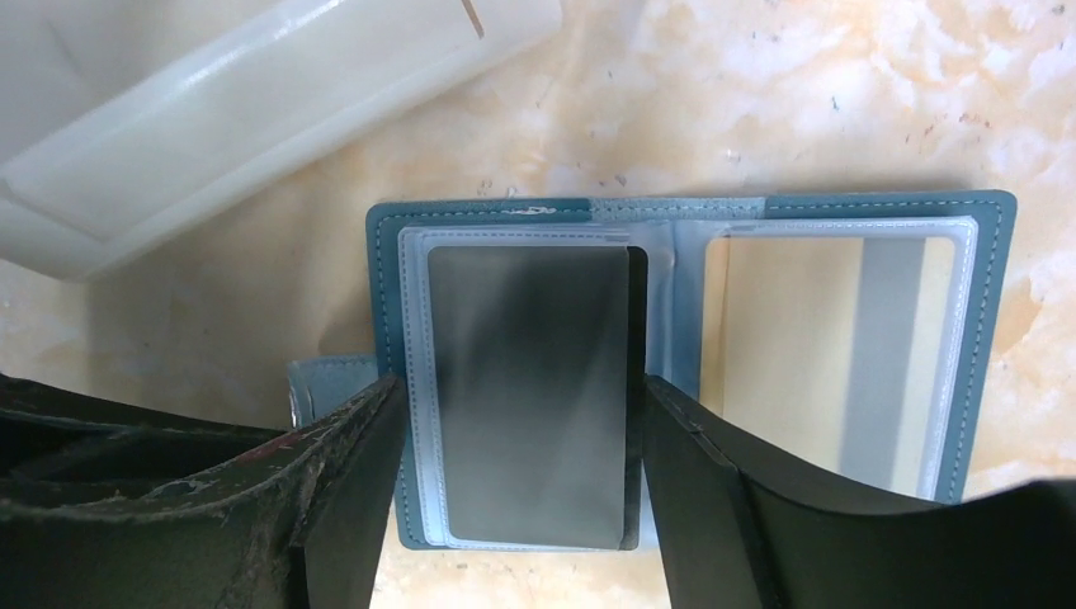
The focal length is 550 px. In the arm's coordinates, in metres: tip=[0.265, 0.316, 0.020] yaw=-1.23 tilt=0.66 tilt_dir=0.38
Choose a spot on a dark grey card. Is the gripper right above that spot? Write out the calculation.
Dark grey card: pixel (528, 303)
Going straight down, the gripper lands at: (523, 383)
Error right in the picture ≈ 0.001 m
Error up in the picture ≈ 0.024 m
Picture right, in the arm's axes = (cos(yaw), sin(yaw)) = (cos(-1.23), sin(-1.23)) = (0.334, -0.942)
Picture up, in the arm's axes = (-sin(yaw), cos(yaw)) = (0.942, 0.334)
Move = error right * picture right + error up * picture up = 0.001 * (0.334, -0.942) + 0.024 * (0.942, 0.334) = (0.023, 0.007) m
Target = tip + move = (0.265, 0.316) + (0.023, 0.007) = (0.288, 0.323) m
Distance to move = sqrt(0.023^2 + 0.007^2) = 0.024 m
Lined up (within 0.02 m)? 0.024 >= 0.02, so no
